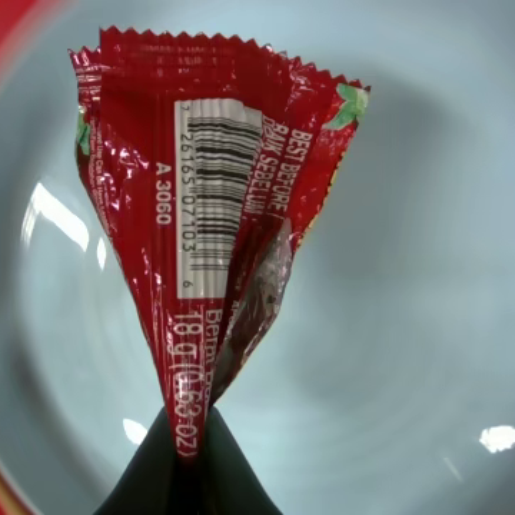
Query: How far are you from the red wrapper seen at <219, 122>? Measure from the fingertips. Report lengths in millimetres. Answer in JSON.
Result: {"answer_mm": 60}
